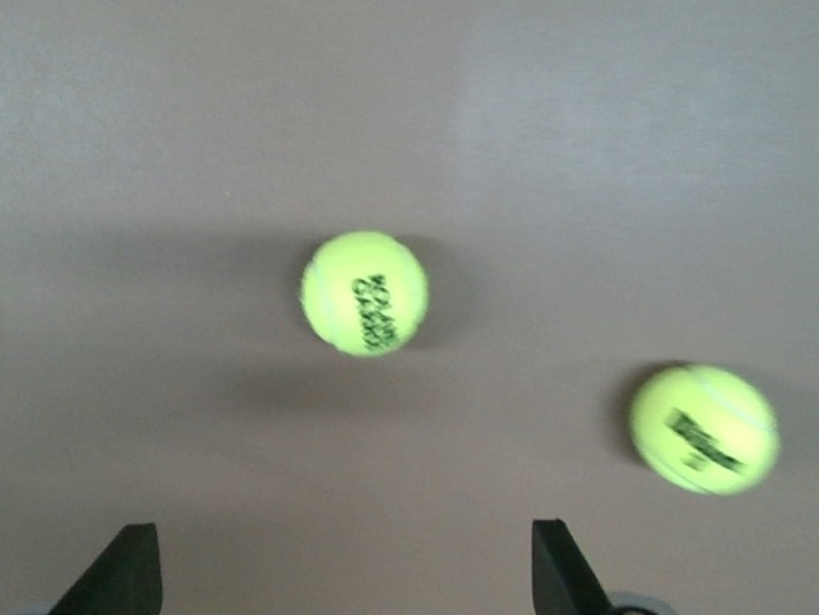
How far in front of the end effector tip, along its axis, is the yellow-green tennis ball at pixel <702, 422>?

15.5 cm

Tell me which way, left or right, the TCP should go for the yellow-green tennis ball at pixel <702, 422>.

right

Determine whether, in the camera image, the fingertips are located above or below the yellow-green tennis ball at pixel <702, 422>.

below

